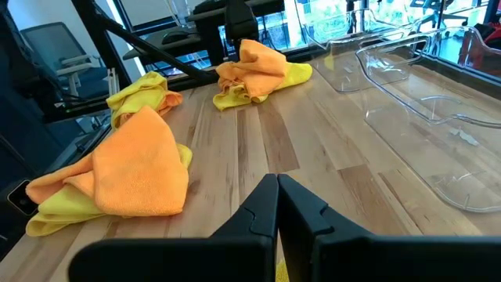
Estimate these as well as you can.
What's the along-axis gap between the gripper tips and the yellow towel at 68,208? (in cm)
That'd be 19.0 cm.
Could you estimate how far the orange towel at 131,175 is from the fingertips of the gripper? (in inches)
Close to 11.7 in.
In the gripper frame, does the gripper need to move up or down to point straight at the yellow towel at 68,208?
Move the gripper down.
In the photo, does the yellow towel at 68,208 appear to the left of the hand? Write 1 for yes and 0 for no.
1
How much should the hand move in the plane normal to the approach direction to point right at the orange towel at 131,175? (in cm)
You'd move 17.9 cm left and 10.8 cm down.
